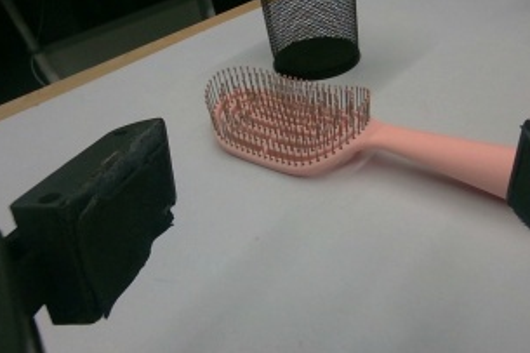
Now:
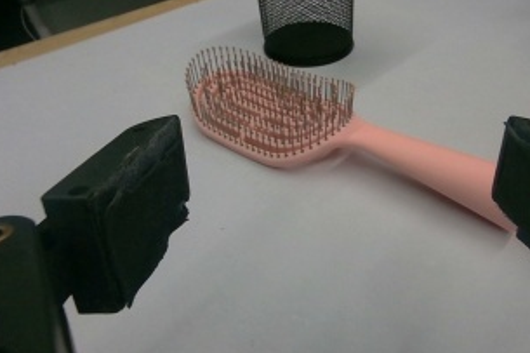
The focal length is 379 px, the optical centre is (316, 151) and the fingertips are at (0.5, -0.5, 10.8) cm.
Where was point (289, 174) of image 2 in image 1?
[314, 181]
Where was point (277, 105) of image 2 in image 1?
[295, 116]
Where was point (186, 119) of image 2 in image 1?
[207, 138]
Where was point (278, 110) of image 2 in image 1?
[297, 121]
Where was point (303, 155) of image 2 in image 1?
[327, 161]
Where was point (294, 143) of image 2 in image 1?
[317, 150]
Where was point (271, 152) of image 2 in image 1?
[295, 161]
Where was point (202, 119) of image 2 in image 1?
[224, 137]
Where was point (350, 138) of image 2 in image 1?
[371, 139]
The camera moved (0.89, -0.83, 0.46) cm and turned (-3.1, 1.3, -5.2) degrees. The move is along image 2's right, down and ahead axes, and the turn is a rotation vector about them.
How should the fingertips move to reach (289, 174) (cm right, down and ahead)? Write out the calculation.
Match in image 1: (314, 181)
Lens distortion: small
Without the rotation = (314, 181) rotated by (3.1, -1.3, 5.2) degrees = (304, 160)
Disparity in x = 304 − 289 = 15 px
Pixels from centre = 304 − 316 = -12 px
Depth = (focal length × move right − pixels from centre × move ahead) / disparity = (379 × 0.89 − (-12) × 0.46) / 15 = (337.31 − (-5.52)) / 15 = 342.83 / 15 = 22.9 cm
Right of the camera = (x − centre x) × depth / focal length = (289 − 316) × 22.9 / 379 = -1.6 cm
Down from the camera = (y − centre y) × depth / focal length = (174 − 151) × 22.9 / 379 = 1.4 cm
From the fingertips = (right, down, depth) − fingertips = (-1.6, 1.4, 22.9) − (0.5, -0.5, 10.8) = (-2.1, 1.9, 12.1) cm
If I closed now, would that point be between the fingertips? no
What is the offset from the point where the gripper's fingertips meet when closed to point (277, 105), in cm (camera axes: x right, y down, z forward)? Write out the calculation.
Match in image 1: (295, 116)
Lens distortion: small, but the point shifts too little to triangulate reliably
Depth ≈ 25.9 cm
Right of the camera = (x − centre x) × depth / focal length = (277 − 316) × 25.9 / 379 = -2.7 cm
Down from the camera = (y − centre y) × depth / focal length = (105 − 151) × 25.9 / 379 = -3.1 cm
From the fingertips = (right, down, depth) − fingertips = (-2.7, -3.1, 25.9) − (0.5, -0.5, 10.8) = (-3.2, -2.6, 15.1) cm
If I closed now, would that point be between the fingertips? no
